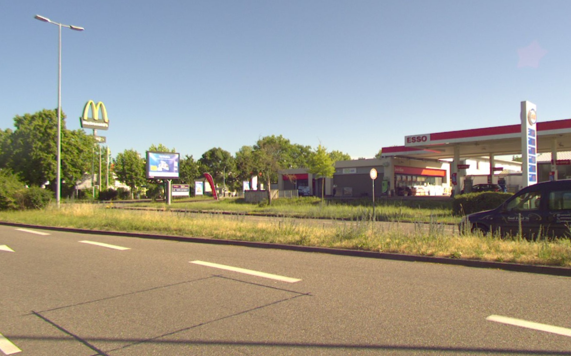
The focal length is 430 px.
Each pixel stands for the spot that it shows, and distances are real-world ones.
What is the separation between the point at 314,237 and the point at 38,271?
5815 millimetres

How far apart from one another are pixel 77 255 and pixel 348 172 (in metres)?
42.6

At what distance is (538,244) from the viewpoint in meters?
8.25

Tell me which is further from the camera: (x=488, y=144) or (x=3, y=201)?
(x=488, y=144)

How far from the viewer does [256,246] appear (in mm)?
10862

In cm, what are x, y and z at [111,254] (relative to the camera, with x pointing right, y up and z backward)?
(-402, -174, -1045)

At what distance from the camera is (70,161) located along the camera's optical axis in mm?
78797

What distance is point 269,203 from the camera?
39.6m

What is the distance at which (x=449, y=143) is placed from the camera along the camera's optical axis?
3509 centimetres

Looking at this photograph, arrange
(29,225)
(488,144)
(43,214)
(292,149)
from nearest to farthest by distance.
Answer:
(29,225), (43,214), (488,144), (292,149)

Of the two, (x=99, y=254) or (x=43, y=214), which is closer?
(x=99, y=254)

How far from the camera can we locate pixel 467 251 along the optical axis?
8.17m

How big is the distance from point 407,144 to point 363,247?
99.8 ft

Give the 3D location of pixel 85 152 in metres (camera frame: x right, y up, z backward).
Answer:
(-36.41, 4.48, -82.84)

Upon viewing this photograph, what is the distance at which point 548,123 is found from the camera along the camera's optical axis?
2977 centimetres

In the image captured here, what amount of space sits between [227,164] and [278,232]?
5539 cm

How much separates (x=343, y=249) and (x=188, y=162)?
5654cm

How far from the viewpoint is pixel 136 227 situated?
15150 mm

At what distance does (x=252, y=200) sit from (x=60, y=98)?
2589 cm

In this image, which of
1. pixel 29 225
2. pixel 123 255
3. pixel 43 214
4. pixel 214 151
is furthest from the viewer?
pixel 214 151

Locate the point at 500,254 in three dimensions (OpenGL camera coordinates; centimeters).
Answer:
(403, -139, -786)

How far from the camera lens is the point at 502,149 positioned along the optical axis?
4003 cm

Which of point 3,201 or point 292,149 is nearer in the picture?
point 3,201
